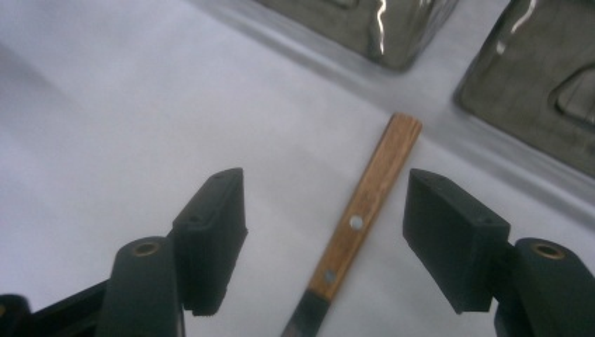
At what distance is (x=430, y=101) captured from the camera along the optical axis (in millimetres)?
170

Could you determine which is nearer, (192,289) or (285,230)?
(192,289)

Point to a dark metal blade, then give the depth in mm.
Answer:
[365,211], 141 mm

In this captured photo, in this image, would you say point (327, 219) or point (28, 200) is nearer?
point (327, 219)

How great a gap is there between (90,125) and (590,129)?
258mm

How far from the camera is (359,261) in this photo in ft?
0.48

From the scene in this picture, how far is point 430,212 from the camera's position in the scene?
0.286 ft

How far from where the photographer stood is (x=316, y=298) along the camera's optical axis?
139 millimetres

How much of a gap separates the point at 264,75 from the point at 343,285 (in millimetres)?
129

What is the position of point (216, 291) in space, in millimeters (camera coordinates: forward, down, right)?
(72, 29, -19)

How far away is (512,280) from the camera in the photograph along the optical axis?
2.51 inches

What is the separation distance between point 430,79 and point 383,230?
0.09m

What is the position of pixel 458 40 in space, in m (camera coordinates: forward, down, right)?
(0.181, -0.078, 0.097)

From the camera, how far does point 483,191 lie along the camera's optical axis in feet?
0.49

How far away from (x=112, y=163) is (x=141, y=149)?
1.8 centimetres

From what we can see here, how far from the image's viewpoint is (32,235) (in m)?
0.17

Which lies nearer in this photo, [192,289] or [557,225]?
[192,289]

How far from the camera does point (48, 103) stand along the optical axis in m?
0.20
